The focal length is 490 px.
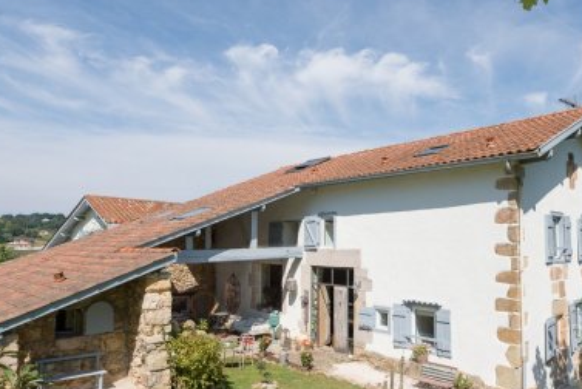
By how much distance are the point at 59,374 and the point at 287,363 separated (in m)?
5.85

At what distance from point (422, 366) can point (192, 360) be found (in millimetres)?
5450

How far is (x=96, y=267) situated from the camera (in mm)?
11597

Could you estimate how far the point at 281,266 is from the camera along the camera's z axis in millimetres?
18776

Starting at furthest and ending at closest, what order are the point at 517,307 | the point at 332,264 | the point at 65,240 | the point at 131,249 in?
the point at 65,240 > the point at 332,264 > the point at 131,249 > the point at 517,307

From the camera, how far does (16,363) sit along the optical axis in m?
9.42

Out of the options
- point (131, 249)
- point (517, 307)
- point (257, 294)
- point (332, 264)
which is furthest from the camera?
point (257, 294)

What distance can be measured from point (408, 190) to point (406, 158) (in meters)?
1.63

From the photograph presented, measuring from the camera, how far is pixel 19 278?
13022 mm

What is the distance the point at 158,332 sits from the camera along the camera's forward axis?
11.0 metres

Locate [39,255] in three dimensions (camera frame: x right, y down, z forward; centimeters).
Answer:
(-821, 204, 1730)

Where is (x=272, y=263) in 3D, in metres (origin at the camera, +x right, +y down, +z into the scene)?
(-0.62, 2.60, 18.57)

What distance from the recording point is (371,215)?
1399 centimetres

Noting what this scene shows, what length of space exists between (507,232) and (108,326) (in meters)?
9.26

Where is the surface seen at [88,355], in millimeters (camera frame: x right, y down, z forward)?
(-4299, 3499, 11102)

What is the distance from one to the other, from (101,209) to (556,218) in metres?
20.1

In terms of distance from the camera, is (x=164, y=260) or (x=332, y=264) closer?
(x=164, y=260)

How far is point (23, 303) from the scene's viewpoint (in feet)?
32.6

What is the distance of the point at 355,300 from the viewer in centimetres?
1420

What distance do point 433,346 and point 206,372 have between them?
5544 millimetres

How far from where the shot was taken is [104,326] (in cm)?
1153

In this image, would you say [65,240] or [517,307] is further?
[65,240]
